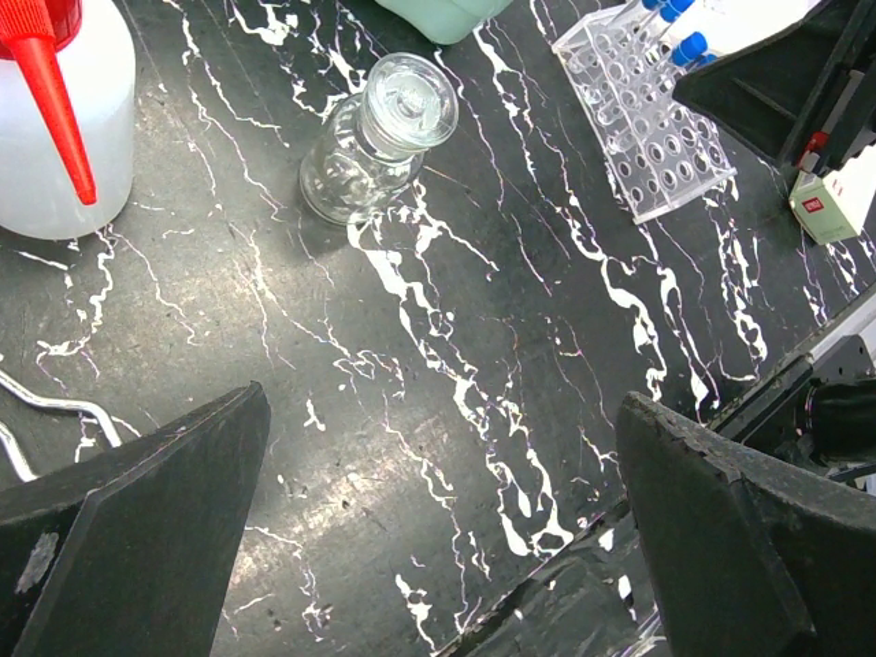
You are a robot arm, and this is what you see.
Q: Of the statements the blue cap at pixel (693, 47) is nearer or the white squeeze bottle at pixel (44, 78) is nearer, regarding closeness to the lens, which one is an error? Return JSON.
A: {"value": "the blue cap is nearer"}
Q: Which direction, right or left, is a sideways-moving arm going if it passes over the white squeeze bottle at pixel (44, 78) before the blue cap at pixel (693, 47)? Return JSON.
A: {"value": "right"}
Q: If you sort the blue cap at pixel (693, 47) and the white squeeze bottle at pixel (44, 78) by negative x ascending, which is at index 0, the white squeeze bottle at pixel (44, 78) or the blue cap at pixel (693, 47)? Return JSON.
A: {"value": "the blue cap"}
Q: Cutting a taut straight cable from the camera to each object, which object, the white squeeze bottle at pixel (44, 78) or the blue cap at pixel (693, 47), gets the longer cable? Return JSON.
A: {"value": "the blue cap"}
